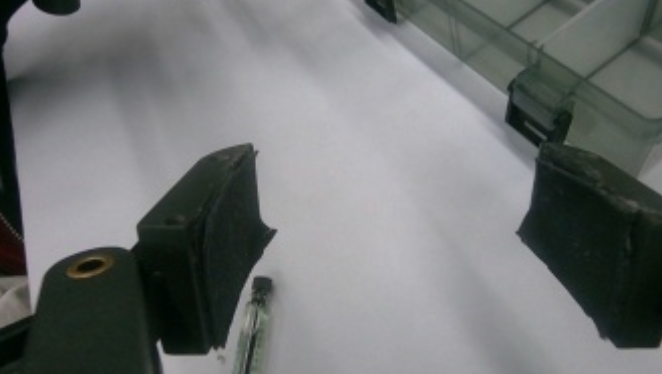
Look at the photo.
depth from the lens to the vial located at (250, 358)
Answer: The range from the camera to the vial located at (250, 358) is 16.9 centimeters.
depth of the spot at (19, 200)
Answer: The range from the camera to the spot at (19, 200) is 29.0 centimeters.
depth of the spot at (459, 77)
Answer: The range from the camera to the spot at (459, 77) is 20.6 centimeters.
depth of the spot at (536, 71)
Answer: The range from the camera to the spot at (536, 71) is 14.9 centimeters.
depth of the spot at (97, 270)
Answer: The range from the camera to the spot at (97, 270) is 7.4 centimeters.
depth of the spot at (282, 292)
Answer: The range from the camera to the spot at (282, 292) is 18.5 centimeters.
